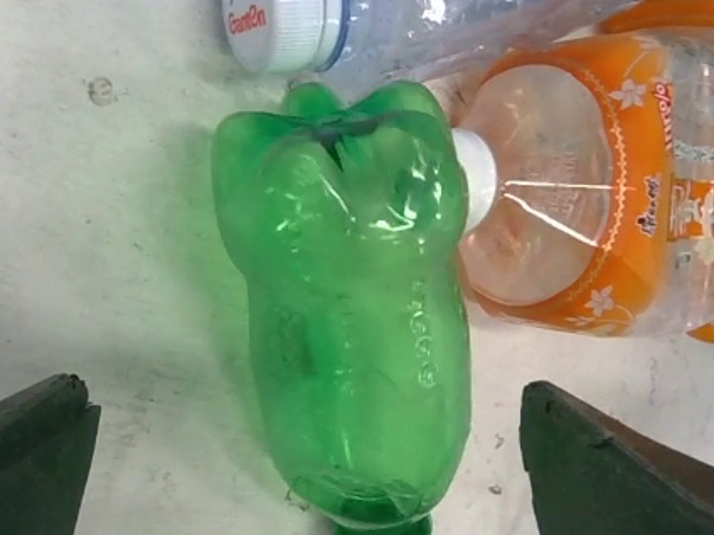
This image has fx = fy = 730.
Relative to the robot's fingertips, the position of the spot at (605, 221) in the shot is higher.
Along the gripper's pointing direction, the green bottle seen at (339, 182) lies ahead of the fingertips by 1.6 in.
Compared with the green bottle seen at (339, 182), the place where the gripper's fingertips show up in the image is lower.
